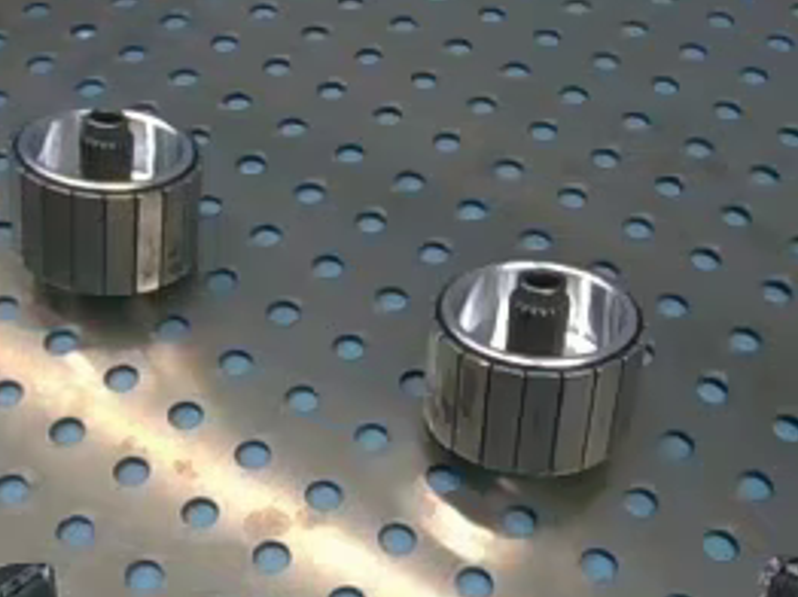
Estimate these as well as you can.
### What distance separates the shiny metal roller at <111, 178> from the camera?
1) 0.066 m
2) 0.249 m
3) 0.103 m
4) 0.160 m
2

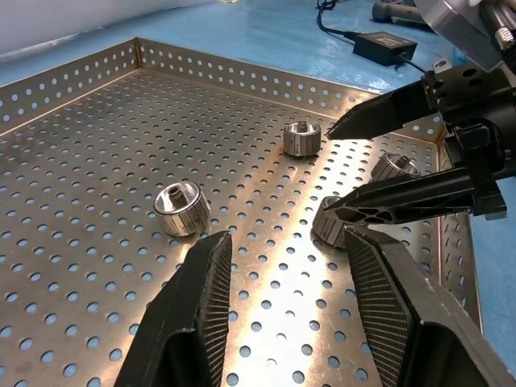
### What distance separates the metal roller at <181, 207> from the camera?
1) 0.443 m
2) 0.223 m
2

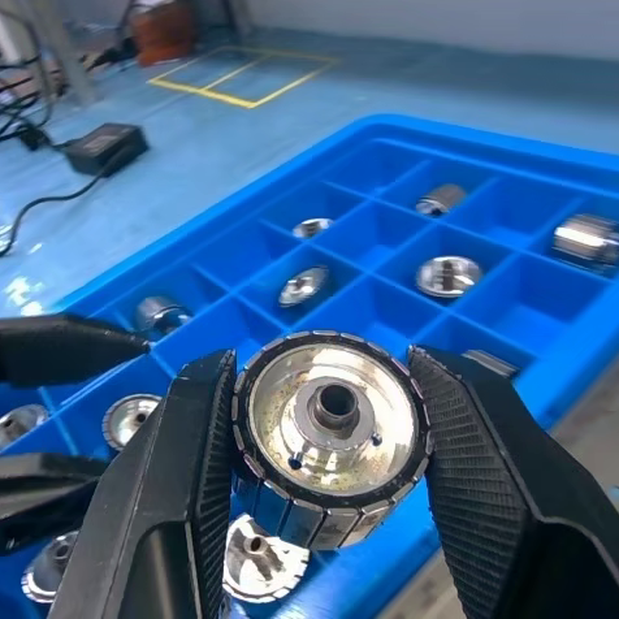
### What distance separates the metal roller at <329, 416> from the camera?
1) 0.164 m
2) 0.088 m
2

